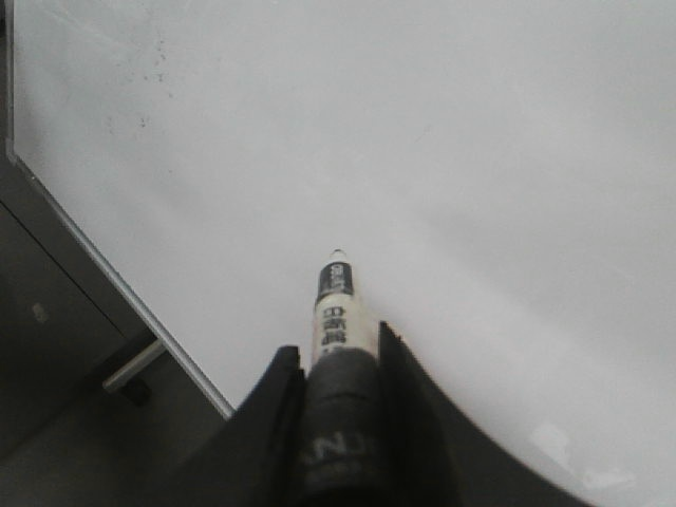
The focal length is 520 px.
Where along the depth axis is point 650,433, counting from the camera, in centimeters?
22.7 cm from the camera.
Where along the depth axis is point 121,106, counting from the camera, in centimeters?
48.5 cm from the camera.
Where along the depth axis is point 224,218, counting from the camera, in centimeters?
41.1 cm from the camera.
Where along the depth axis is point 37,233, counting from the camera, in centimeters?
86.3 cm from the camera.
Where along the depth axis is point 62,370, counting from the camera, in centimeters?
110.4 cm from the camera.
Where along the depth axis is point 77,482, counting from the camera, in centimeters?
112.5 cm from the camera.
